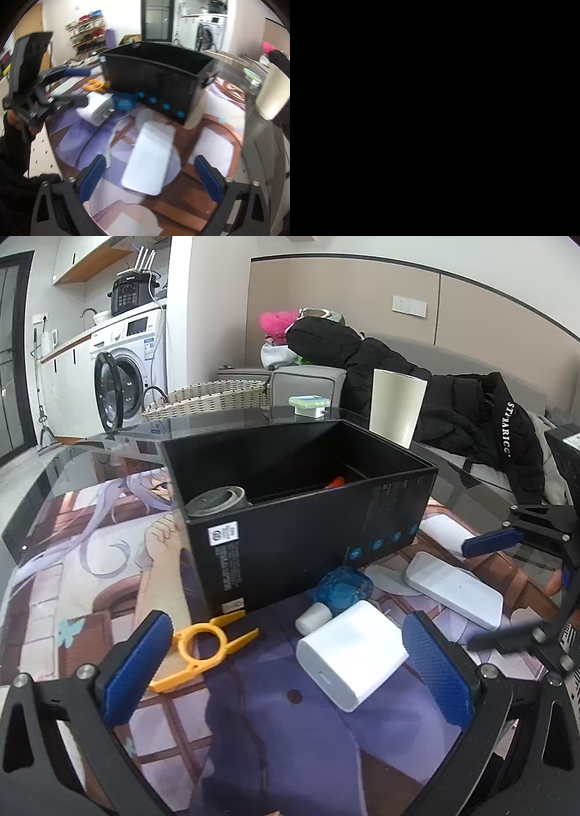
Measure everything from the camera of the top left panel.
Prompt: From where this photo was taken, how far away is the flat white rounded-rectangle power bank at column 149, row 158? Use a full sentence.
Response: The camera is separated from the flat white rounded-rectangle power bank at column 149, row 158 by 4.5 in.

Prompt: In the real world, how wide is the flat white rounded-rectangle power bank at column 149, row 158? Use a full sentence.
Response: The estimated width of the flat white rounded-rectangle power bank at column 149, row 158 is 1.6 in.

